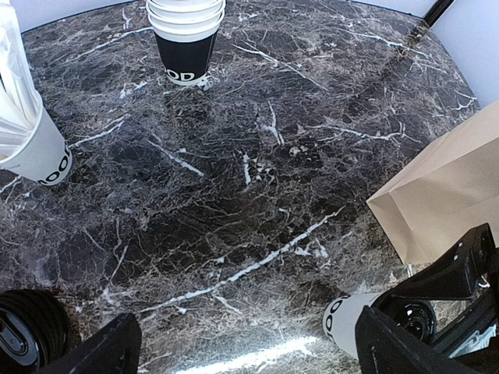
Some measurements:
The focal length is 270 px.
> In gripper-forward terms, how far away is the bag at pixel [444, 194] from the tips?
0.137 m
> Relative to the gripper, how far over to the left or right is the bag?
right by 0.203 m
